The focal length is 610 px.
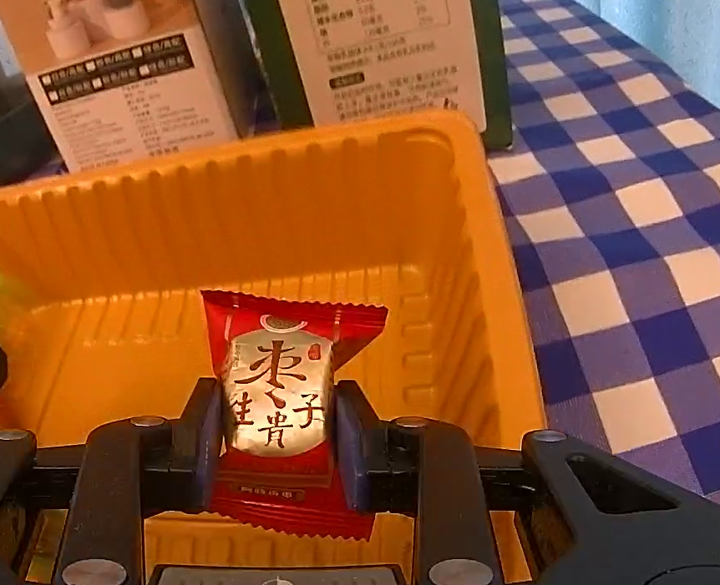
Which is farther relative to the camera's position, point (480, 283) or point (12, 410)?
point (12, 410)

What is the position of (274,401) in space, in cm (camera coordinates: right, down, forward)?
(-1.8, 2.4, 13.4)

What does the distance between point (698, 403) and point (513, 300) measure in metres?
0.10

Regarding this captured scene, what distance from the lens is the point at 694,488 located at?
19.5 centimetres

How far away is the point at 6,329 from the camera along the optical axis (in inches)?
11.76

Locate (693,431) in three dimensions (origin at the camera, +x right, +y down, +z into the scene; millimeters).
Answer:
(128, 54, 211)

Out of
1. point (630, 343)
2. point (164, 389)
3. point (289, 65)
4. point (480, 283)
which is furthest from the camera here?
point (289, 65)

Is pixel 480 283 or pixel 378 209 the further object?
pixel 378 209

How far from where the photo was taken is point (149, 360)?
0.28 m

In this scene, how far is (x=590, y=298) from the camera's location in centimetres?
26.4

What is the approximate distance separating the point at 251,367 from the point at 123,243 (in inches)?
7.13

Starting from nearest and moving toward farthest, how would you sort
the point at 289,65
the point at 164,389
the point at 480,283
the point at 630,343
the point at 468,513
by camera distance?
1. the point at 468,513
2. the point at 480,283
3. the point at 630,343
4. the point at 164,389
5. the point at 289,65

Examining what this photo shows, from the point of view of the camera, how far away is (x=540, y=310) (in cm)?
26.6

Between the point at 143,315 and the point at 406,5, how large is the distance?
0.20 m

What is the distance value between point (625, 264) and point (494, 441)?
0.15 metres

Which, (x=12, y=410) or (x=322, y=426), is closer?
(x=322, y=426)

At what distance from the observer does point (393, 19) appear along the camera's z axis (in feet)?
0.96

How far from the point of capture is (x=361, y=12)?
0.29 metres

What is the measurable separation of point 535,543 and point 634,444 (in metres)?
0.16

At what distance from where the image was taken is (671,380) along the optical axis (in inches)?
8.99

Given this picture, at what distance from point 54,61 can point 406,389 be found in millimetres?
312

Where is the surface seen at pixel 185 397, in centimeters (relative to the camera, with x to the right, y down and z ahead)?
(-7.5, 4.7, 26.3)

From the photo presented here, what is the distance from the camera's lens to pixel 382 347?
26.4 cm
